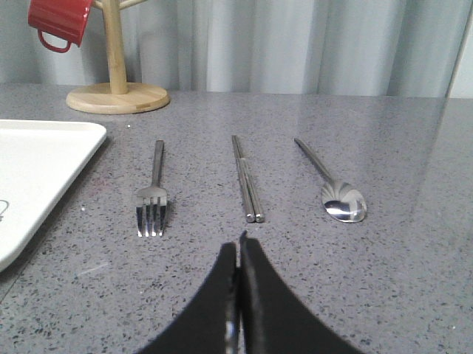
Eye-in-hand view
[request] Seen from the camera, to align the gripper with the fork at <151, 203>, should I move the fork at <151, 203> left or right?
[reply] right
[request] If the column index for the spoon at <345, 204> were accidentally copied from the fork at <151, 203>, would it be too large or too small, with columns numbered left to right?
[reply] too small
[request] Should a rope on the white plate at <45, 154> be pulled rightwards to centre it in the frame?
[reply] yes
